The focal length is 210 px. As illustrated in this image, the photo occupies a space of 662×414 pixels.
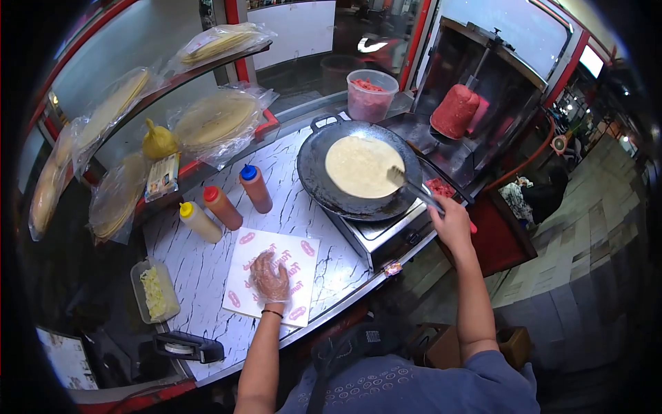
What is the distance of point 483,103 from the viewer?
0.562m

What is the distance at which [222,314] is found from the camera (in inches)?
19.48

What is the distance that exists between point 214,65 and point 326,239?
1.706 feet

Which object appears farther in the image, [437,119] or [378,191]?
[437,119]

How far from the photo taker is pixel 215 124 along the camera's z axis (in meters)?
0.398

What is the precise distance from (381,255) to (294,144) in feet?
1.726

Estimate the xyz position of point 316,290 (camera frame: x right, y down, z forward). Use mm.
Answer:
(-61, 207, 552)

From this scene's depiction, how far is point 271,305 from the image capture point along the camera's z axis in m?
0.476

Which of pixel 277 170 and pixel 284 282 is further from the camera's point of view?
pixel 277 170

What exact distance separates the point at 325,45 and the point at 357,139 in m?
0.386

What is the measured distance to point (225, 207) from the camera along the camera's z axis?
508 mm

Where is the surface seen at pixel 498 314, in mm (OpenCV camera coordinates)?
(1345, 839, 1267)

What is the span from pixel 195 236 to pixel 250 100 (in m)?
0.463

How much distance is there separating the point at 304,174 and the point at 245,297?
375 millimetres

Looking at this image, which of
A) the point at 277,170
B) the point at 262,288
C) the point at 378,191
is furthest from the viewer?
the point at 277,170

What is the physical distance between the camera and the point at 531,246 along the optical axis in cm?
69.4

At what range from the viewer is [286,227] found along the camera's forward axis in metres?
0.626

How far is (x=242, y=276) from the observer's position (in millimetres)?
548

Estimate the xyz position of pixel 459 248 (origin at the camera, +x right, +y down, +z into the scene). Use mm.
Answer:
(244, 67, 377)

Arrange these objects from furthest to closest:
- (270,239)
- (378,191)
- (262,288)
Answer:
(270,239) > (378,191) > (262,288)

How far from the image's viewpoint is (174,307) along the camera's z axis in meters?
0.469

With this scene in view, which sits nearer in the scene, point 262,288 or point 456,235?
point 456,235

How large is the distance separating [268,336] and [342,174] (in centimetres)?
44.3
